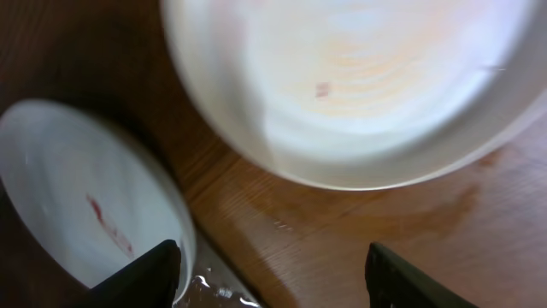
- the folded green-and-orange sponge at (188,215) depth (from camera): not in frame
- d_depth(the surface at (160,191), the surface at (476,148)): 5.3 cm
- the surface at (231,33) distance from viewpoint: 16.0 cm
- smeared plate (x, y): (86,215)
